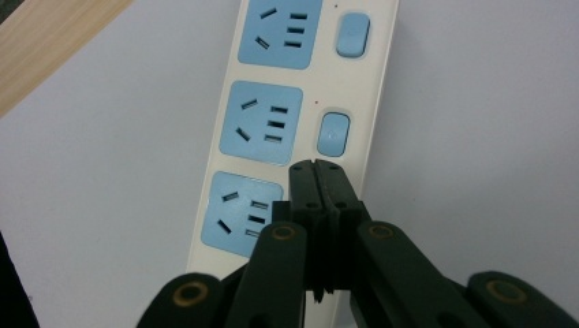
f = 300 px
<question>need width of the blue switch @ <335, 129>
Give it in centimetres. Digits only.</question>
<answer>1.1</answer>
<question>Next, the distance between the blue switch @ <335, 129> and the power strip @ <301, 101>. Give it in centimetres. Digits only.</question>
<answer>1.9</answer>
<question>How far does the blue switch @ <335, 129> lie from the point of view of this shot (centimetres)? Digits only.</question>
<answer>12.3</answer>
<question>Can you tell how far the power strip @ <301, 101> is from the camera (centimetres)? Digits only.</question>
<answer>12.7</answer>
